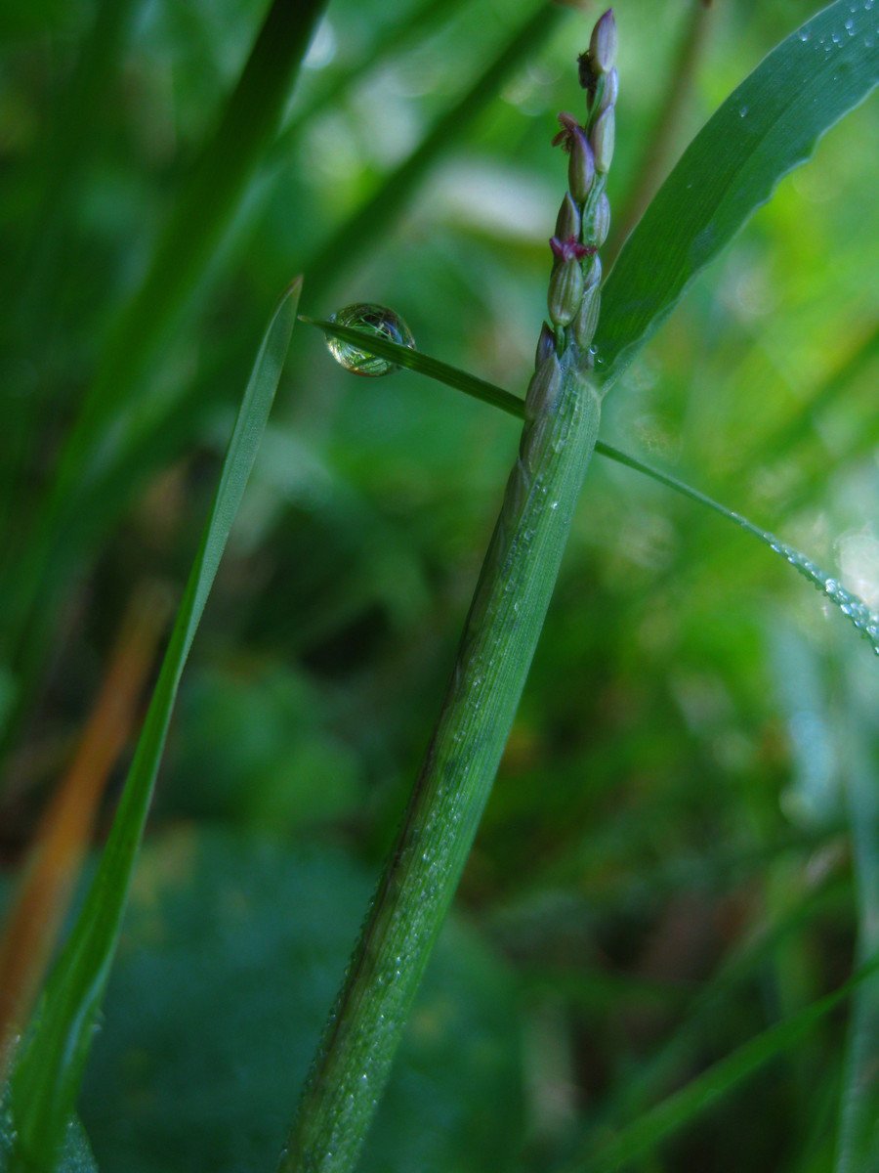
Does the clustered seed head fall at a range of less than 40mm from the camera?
No.
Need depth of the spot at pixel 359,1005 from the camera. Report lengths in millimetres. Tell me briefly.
About 54mm from the camera.
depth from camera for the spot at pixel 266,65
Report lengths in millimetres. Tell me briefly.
Roughly 68mm from the viewpoint.
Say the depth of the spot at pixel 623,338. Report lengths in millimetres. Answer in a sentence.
The spot at pixel 623,338 sits about 55mm away.
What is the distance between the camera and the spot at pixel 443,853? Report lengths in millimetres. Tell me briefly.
54mm, roughly.
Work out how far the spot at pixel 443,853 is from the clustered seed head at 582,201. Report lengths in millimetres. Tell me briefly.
Looks like 28mm.
